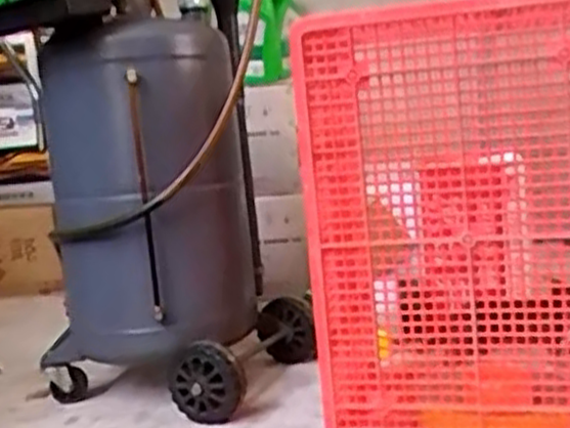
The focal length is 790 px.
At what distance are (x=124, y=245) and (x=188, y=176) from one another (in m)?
0.166

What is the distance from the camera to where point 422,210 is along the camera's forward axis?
1106mm

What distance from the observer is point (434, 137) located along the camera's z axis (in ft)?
3.460

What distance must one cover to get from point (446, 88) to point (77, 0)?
0.710 m

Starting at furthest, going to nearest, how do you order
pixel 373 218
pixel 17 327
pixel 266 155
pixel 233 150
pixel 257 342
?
pixel 17 327, pixel 266 155, pixel 257 342, pixel 233 150, pixel 373 218

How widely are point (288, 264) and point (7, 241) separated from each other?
2.721ft

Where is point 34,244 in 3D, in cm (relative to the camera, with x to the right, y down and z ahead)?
(-71.2, 8.5, 225.0)

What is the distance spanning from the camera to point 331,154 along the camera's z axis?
3.627ft

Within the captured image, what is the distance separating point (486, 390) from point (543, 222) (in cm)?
25.8

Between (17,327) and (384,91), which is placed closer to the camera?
(384,91)

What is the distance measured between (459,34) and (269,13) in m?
1.114

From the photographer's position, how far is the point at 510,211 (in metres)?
1.073

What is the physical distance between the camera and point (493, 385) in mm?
1131

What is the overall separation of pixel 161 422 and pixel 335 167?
59.6 centimetres

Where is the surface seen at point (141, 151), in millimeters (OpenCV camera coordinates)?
(-248, -109, 1365)

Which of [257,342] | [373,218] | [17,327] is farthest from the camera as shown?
[17,327]

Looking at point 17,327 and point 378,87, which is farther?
point 17,327

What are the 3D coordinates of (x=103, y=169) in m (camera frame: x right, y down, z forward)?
(-0.320, -0.079, 1.392)

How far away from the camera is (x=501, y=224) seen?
108.5 cm

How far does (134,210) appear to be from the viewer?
1.386 m

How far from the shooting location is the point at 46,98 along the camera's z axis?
143.0 centimetres

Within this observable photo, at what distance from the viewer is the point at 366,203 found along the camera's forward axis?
111.2cm

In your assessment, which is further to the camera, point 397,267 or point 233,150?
point 233,150
